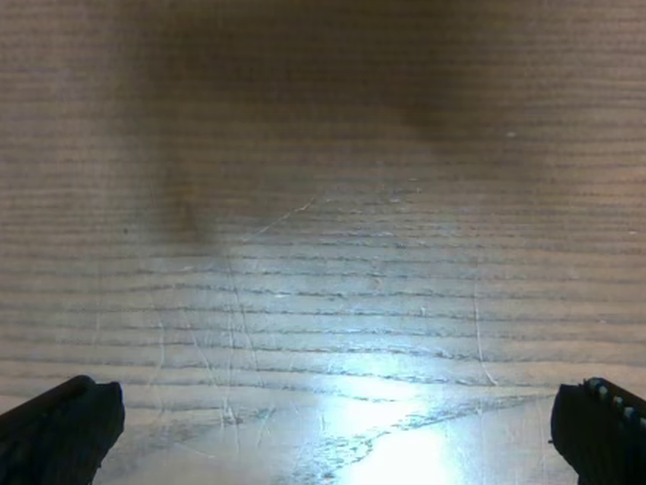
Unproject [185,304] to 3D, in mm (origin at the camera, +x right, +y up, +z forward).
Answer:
(-49, -22, 173)

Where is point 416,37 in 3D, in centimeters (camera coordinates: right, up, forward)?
(3.1, 6.7, 15.4)

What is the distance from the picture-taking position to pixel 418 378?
0.587 ft

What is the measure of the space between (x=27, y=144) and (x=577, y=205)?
191 mm

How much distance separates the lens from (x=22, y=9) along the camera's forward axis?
152 millimetres

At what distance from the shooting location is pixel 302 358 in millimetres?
177

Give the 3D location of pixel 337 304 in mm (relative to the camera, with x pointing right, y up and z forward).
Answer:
(5, -22, 173)

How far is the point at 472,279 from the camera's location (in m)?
0.171

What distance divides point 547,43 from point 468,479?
6.53 inches

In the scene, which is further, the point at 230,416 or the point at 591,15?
the point at 230,416

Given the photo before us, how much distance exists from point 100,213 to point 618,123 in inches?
7.15

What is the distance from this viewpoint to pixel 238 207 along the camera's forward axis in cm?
16.6

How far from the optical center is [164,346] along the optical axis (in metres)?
0.176

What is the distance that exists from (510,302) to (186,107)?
0.133 meters

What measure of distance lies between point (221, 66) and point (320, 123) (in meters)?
0.037

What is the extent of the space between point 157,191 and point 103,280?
38mm

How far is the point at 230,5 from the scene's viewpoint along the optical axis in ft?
0.498

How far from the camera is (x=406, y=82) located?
157 millimetres

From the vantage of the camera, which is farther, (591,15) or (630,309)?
(630,309)

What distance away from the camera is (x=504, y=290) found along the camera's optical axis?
17.2 cm
